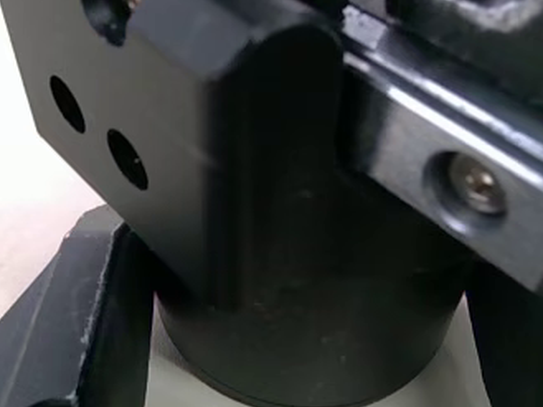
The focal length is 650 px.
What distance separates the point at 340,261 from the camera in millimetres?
59

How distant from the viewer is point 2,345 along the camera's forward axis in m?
0.06

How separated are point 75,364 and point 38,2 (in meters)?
0.03

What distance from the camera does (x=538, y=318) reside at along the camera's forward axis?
0.07m

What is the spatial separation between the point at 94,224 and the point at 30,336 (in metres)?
0.02

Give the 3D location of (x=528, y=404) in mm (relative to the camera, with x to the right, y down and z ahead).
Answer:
(27, 21, 70)

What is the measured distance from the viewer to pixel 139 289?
76 mm

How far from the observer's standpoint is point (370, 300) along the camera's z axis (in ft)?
0.23

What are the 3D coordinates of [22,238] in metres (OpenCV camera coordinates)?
(-0.042, 0.006, 0.108)

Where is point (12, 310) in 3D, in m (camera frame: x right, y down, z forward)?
(-0.026, 0.011, 0.065)

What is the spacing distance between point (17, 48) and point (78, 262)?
0.89 inches

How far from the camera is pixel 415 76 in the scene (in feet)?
0.15

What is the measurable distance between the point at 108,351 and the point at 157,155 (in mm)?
22

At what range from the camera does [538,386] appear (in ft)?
0.22

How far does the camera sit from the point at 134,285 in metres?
0.07

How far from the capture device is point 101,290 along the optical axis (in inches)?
2.56

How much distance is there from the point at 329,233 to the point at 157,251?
0.050ft

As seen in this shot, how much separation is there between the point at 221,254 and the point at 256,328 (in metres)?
0.02
